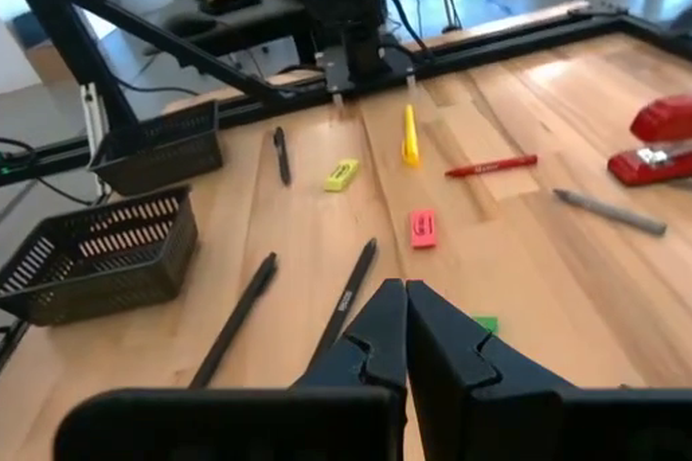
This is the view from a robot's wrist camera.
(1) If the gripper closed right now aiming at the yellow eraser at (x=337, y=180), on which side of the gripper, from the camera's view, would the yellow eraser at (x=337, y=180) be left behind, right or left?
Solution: Left
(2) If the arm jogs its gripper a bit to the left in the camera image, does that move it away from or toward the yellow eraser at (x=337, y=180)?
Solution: Toward
